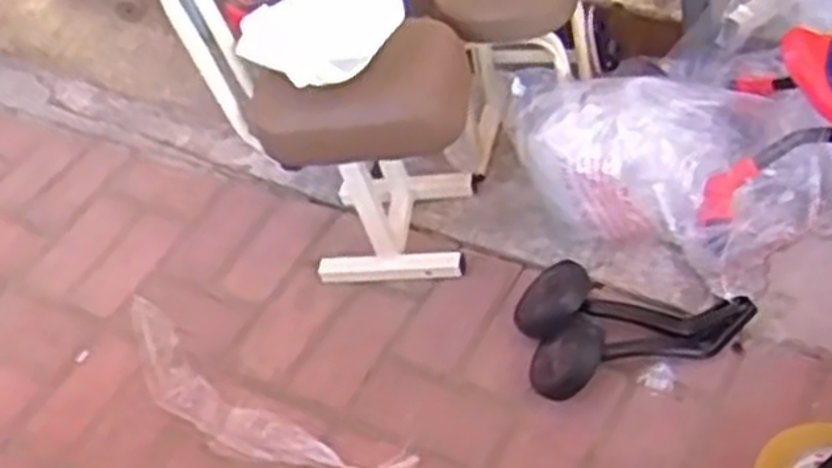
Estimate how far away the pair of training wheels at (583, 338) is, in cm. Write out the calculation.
Edges: (529, 374), (757, 307)
True size ~ 30.1 cm
Size in pixels = sqrt((757 - 529)**2 + (374 - 307)**2) = 238 px
Focal length ~ 950 px
Distance from the camera = focal length * true size / size in pixels = 950 * 30.1 / 238 = 120.1 cm
